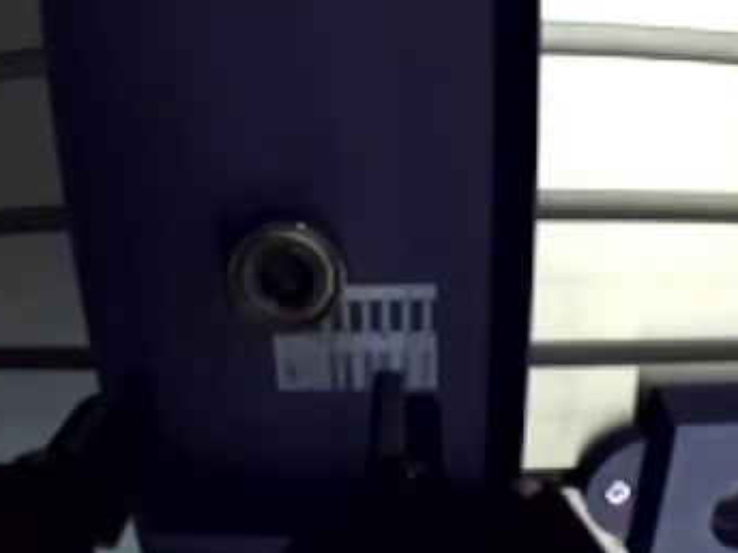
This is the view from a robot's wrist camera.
Input: Estimate how far from the lens the point at <348, 356> is. A rough figure will do. Reply in plain English.
Output: Measured from the camera, the point at <348, 356> is 25 centimetres away.
Input: Is the point at <717, 374> set back farther from the camera than the point at <719, 5>? (Y/N)
Output: Y
Input: If I'm looking through this camera, how far away is the point at <565, 61>? A rough figure will do. Reply in plain English.
Output: The point at <565, 61> is at a depth of 22 centimetres.
Input: Could you estimate how far the point at <24, 273> is from the camera? A rough figure will do. Reply in plain English.
Output: The scene depth at the point at <24, 273> is 25 centimetres.
Input: does the point at <269, 273> exceed 10 centimetres in distance from the camera
(Y/N)
Output: Y
Input: What's the spatial distance between the point at <425, 292> and the point at <24, 273>? A rough figure will do. Reply in plain English.
Output: Between the point at <425, 292> and the point at <24, 273>, the distance is 13 centimetres.
